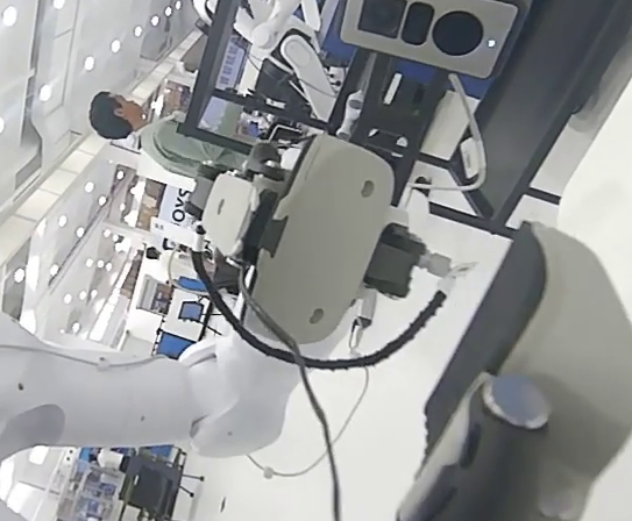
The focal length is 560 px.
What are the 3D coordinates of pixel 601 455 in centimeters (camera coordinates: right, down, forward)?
(3.9, 2.7, 8.8)

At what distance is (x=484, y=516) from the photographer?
75 millimetres

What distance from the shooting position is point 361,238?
234mm

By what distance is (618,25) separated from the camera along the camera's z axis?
113.1 cm

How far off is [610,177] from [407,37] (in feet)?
1.30

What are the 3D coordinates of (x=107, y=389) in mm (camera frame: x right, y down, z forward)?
(-169, 112, 460)

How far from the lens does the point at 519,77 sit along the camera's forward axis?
1373mm

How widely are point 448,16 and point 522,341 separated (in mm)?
162

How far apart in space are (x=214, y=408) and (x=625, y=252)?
0.36 m

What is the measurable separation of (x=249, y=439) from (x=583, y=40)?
1.05 m

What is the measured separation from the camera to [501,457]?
0.260ft

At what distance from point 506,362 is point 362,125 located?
0.658 ft

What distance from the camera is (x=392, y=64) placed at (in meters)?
0.26

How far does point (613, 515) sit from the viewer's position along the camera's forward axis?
445 mm

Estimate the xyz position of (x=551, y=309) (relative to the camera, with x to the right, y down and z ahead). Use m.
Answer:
(0.035, 0.007, 0.094)

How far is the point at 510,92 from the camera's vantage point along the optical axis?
1392 mm

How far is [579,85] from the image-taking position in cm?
116.9
